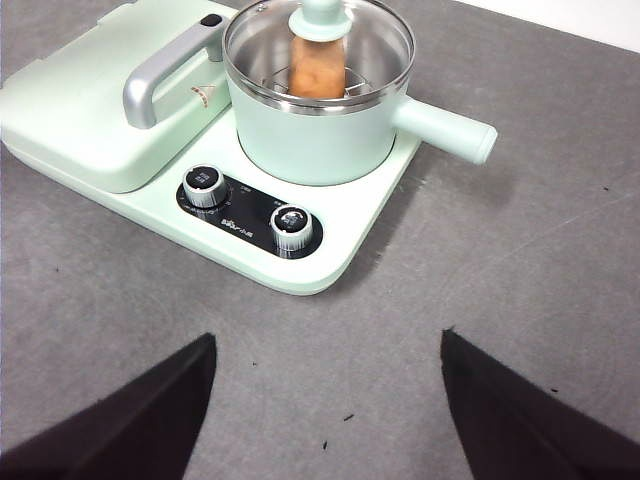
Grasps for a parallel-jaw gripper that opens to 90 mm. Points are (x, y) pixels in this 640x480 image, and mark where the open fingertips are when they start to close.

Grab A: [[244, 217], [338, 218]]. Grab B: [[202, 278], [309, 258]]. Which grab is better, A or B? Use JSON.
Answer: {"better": "A", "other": "misses"}

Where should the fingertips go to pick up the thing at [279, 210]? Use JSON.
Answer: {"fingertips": [[257, 231], [326, 230]]}

